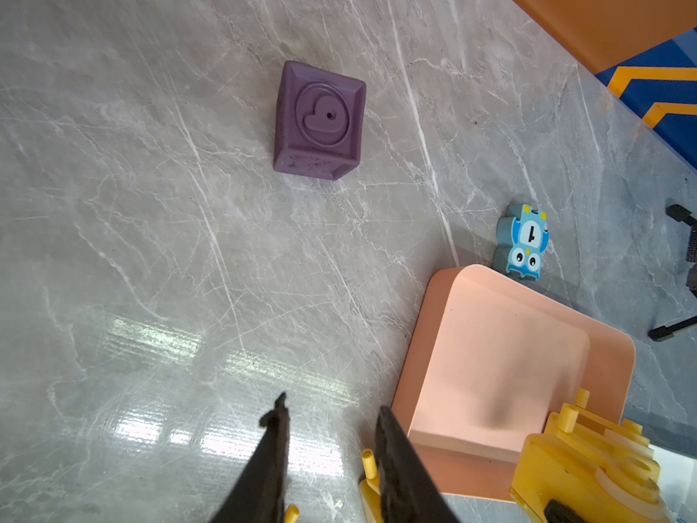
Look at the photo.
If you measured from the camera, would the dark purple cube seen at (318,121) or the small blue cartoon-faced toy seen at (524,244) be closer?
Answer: dark purple cube
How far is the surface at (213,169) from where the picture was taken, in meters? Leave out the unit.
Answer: 0.219
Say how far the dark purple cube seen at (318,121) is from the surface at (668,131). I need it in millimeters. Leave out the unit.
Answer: 538
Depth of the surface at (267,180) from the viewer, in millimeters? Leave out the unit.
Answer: 233
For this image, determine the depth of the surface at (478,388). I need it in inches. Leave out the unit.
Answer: 12.6
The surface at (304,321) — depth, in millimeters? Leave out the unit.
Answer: 250
